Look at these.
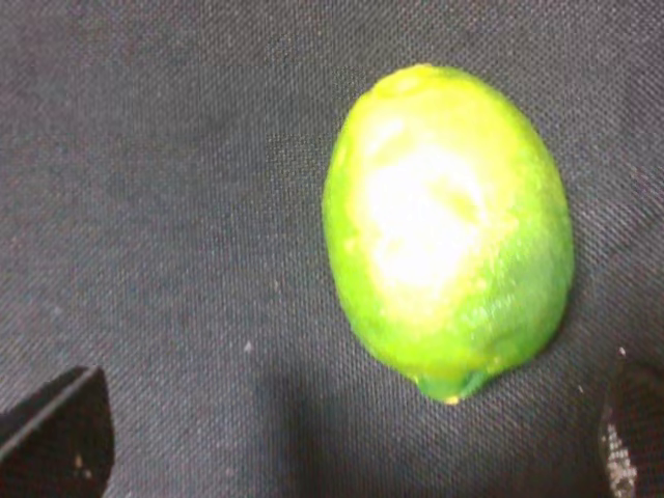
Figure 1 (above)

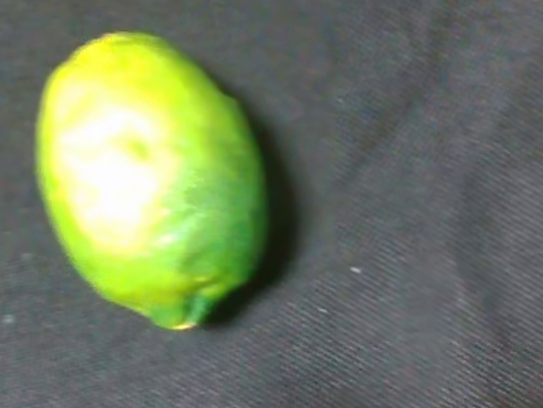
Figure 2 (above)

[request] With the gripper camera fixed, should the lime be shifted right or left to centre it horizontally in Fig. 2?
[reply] right
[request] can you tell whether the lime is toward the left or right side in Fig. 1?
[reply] right
